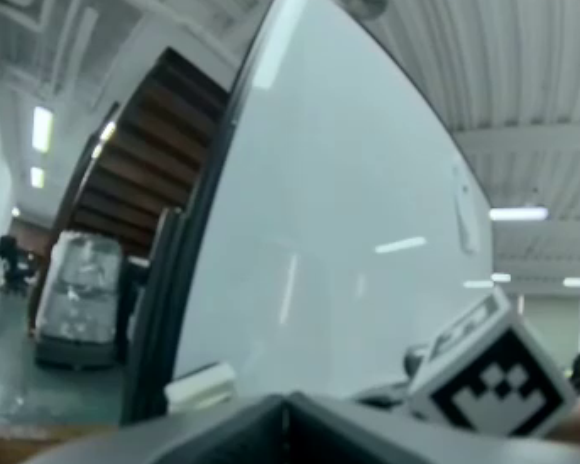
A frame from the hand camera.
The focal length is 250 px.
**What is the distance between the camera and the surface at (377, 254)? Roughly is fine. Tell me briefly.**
The surface at (377, 254) is at a depth of 0.4 m.

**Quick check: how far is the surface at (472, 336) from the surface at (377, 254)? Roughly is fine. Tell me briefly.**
Straight-line distance, the surface at (472, 336) to the surface at (377, 254): 0.3 m.

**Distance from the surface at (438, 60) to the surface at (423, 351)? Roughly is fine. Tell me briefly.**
A string stretched from the surface at (423, 351) to the surface at (438, 60) would measure 2.2 m.

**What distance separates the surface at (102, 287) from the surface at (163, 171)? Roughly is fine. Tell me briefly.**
The distance from the surface at (102, 287) to the surface at (163, 171) is 1.3 m.

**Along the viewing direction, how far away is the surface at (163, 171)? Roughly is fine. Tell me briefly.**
The surface at (163, 171) appears at a camera distance of 2.5 m.

